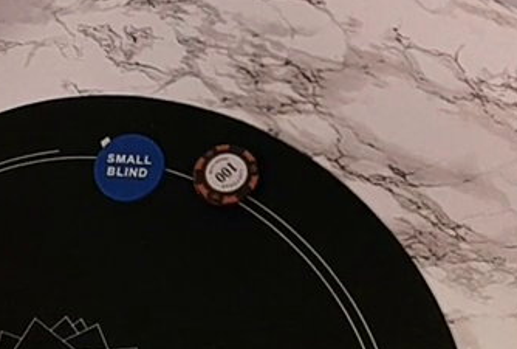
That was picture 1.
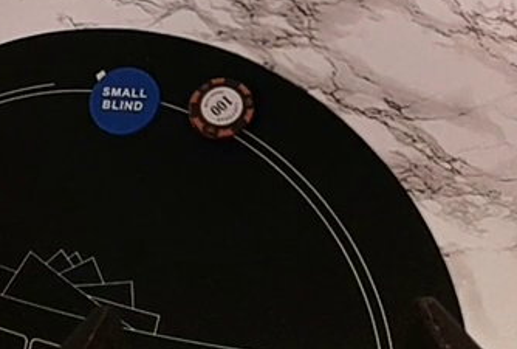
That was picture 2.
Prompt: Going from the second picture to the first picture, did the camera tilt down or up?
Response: Up

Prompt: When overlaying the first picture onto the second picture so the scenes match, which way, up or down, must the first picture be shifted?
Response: Up

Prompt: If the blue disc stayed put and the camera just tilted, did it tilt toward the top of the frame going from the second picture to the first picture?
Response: Yes

